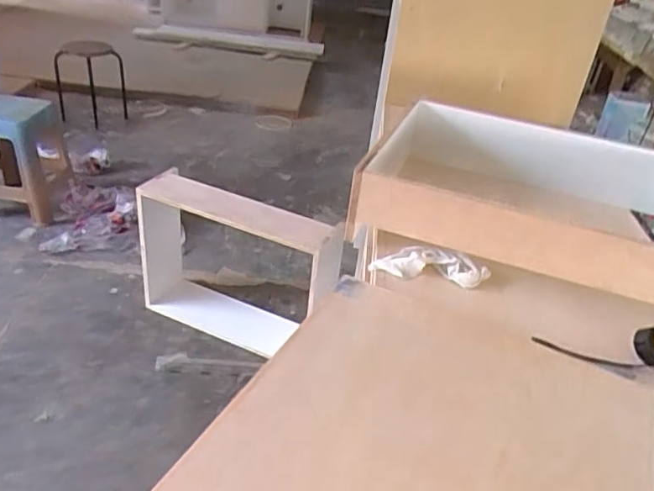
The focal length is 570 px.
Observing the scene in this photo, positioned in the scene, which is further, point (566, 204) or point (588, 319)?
point (566, 204)

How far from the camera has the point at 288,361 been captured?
2.646 feet

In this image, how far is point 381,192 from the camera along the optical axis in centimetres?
102.3

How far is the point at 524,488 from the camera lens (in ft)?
2.137

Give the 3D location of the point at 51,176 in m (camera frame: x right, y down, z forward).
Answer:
(-1.253, -0.311, 2.619)

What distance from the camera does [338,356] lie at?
2.630ft

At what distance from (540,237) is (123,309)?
156.4 cm

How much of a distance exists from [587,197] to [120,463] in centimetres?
134.9

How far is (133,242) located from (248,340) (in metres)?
0.743

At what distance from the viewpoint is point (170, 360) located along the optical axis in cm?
186.6

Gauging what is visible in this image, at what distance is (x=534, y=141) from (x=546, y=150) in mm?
34

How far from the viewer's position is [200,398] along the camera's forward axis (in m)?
1.767

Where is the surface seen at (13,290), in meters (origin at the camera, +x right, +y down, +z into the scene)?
(-1.158, 0.166, 2.124)

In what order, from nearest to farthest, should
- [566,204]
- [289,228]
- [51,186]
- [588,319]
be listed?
[588,319], [566,204], [289,228], [51,186]

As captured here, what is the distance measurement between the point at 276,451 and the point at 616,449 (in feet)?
1.396

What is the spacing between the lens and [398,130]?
1.161m

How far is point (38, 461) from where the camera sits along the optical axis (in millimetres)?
1513

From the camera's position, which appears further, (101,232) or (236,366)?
(101,232)

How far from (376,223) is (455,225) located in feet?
0.481

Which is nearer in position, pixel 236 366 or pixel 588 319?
pixel 588 319

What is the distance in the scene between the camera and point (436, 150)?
1398 millimetres

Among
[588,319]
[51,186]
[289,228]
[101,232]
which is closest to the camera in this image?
[588,319]

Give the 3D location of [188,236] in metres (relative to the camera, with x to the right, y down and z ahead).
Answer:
(-0.611, -0.039, 2.534)
